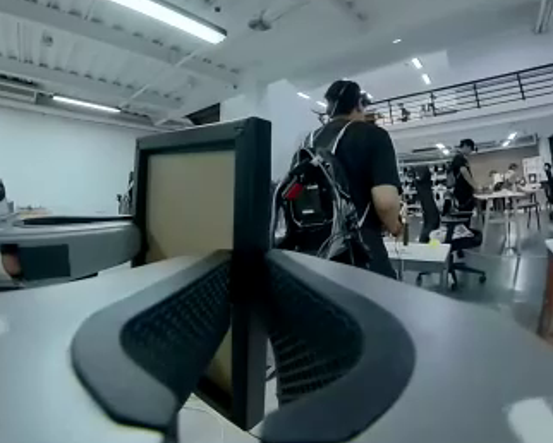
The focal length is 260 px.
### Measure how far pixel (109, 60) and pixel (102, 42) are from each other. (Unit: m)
0.97 m

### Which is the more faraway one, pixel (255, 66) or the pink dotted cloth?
no pink dotted cloth in this image

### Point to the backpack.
(335, 184)

